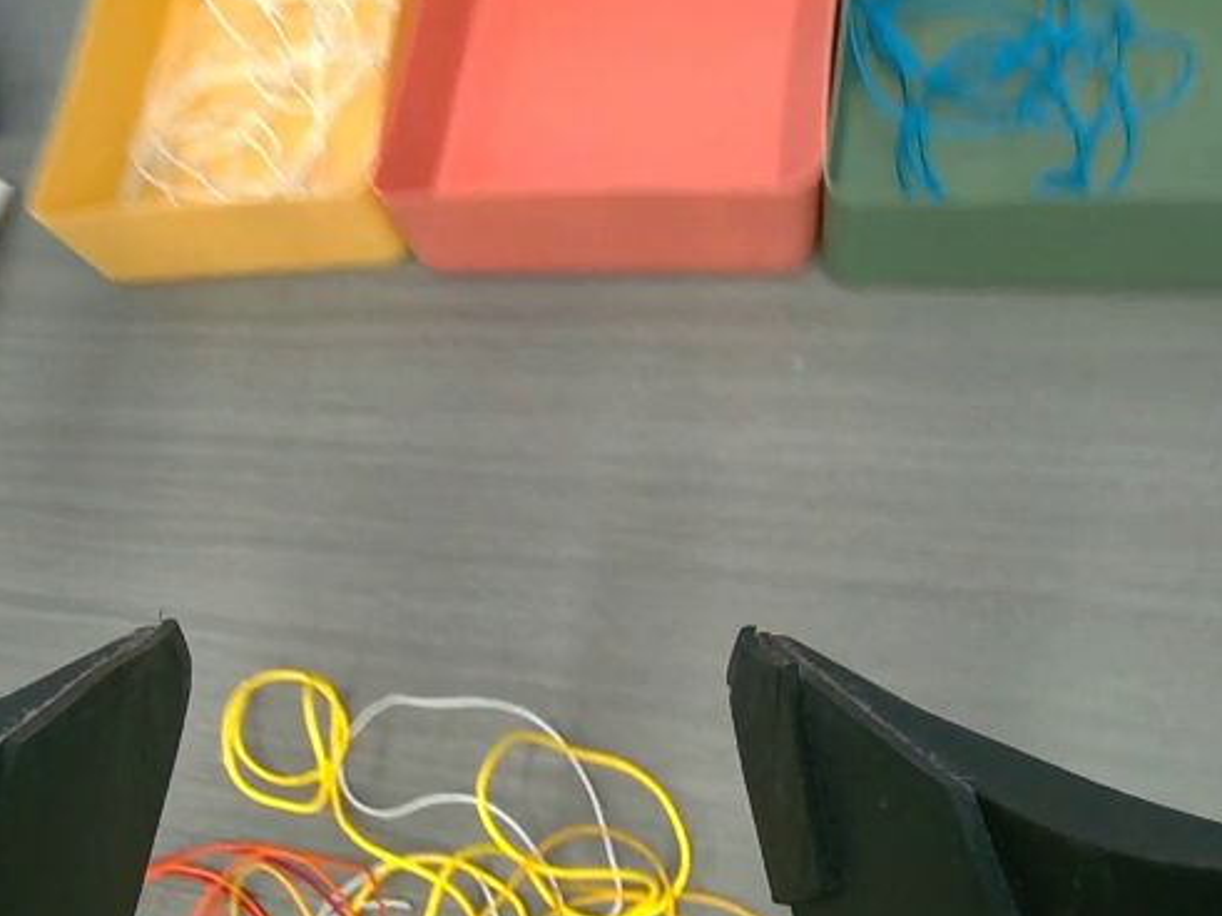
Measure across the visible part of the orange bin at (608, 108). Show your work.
Real size ≈ 19.0 cm
Opposite edges: (391, 109), (827, 109)
Apparent size = 827 - 391 = 436 px
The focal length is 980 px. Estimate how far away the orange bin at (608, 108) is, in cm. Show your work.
Depth = focal length · real size / apparent size = 980 · 19.0 / 436 = 42.7 cm
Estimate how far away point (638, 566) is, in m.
0.384
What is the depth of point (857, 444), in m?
0.374
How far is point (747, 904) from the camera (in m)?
0.335
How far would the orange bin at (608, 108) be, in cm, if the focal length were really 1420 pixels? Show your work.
Depth = focal length · real size / apparent size = 1420 · 19.0 / 436 = 61.9 cm
